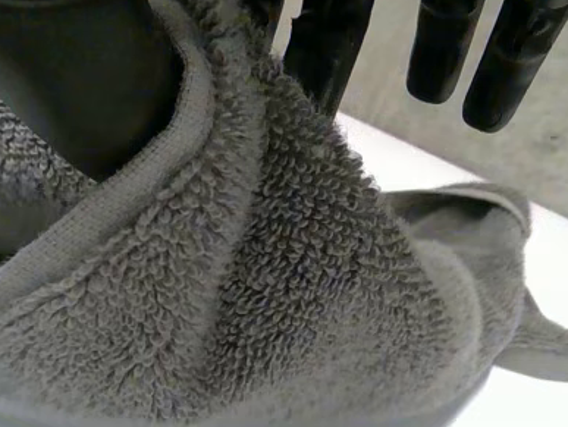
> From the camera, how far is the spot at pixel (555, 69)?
About 0.675m
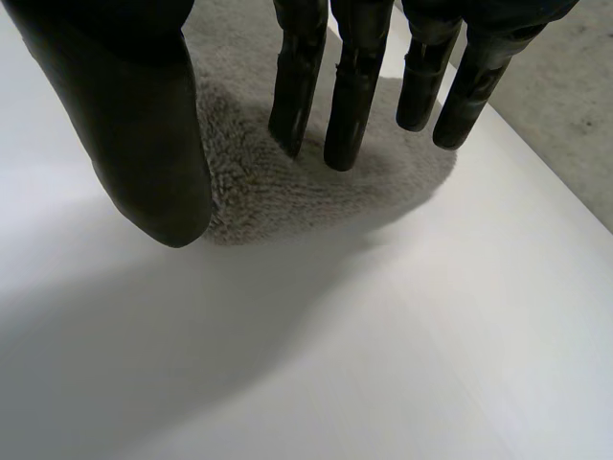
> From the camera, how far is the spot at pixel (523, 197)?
About 0.432m
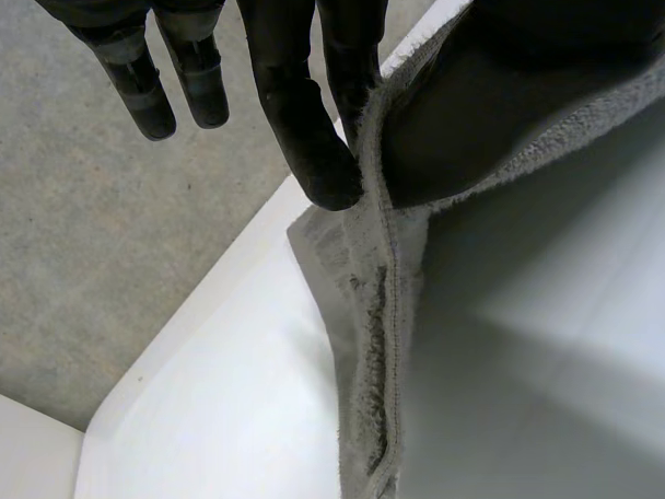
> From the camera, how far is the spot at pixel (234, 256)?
About 0.598m
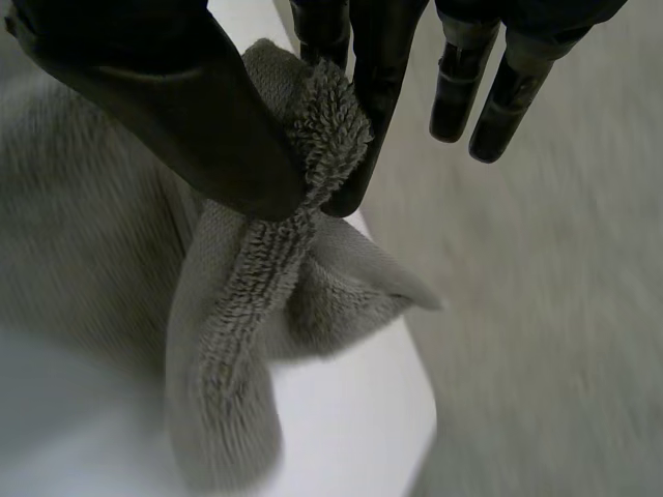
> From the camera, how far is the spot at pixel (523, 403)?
About 0.588m
